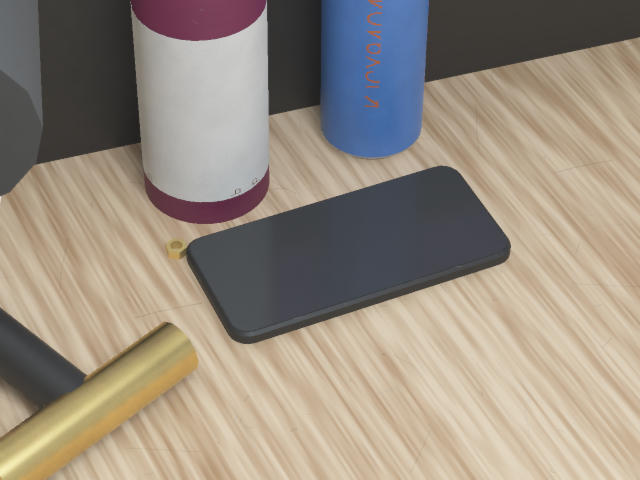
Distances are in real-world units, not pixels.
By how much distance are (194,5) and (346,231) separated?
146 mm

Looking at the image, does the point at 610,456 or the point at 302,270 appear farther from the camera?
the point at 302,270

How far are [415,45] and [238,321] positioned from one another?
16.6 centimetres

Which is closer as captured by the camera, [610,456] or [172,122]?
[610,456]

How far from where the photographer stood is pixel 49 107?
38.41 inches

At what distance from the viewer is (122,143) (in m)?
1.01

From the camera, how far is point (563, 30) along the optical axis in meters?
1.05

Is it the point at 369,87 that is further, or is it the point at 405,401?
the point at 369,87

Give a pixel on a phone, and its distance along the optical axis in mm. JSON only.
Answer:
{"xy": [345, 253], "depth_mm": 941}

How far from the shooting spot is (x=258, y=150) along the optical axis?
95.3cm

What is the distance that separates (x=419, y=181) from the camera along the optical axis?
3.211ft

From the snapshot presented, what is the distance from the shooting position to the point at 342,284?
3.038 feet

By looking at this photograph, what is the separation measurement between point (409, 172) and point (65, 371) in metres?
0.23

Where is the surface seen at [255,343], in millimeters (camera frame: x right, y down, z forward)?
(-30, 49, 909)

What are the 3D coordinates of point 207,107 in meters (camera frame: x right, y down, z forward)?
(-0.053, -0.062, 0.914)

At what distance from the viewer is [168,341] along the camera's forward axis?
874 mm

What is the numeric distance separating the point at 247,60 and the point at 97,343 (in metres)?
0.15

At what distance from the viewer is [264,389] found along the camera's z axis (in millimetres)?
889
